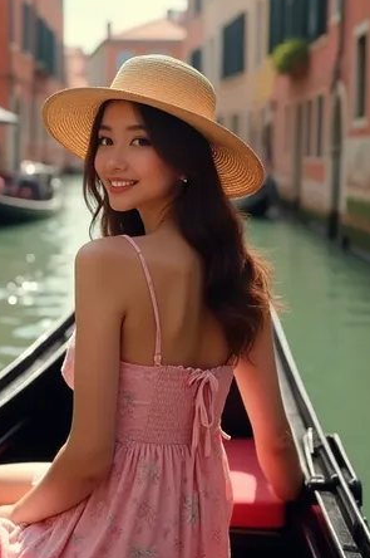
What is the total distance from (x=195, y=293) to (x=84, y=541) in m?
0.39

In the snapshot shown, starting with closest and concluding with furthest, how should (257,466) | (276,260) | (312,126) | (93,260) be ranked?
1. (93,260)
2. (257,466)
3. (276,260)
4. (312,126)

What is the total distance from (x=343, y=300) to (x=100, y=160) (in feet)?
19.7

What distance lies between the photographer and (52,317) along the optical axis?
6.51m

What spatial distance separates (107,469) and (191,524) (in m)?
0.15

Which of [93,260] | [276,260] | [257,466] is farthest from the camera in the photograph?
[276,260]

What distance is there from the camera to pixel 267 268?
166 cm

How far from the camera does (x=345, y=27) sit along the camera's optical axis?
1138cm

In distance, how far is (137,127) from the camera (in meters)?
1.46

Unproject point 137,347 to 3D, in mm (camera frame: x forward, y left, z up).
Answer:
(1403, 68, -97)

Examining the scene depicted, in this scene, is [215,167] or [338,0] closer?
[215,167]

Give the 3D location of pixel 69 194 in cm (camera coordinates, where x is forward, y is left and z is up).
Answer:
(2360, 279, 205)

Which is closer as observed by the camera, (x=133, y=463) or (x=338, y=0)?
(x=133, y=463)

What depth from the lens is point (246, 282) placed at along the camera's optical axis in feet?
4.96

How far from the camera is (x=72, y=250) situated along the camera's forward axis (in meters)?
10.7

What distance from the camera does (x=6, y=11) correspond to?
21.3 meters

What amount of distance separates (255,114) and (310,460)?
20.2 m

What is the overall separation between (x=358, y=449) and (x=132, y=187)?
259 cm

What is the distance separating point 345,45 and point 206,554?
10570mm

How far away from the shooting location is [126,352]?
141 cm

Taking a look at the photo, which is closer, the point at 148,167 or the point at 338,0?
the point at 148,167

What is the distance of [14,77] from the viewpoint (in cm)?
2184

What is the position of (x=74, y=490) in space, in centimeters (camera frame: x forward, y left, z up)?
(143, 16, -30)
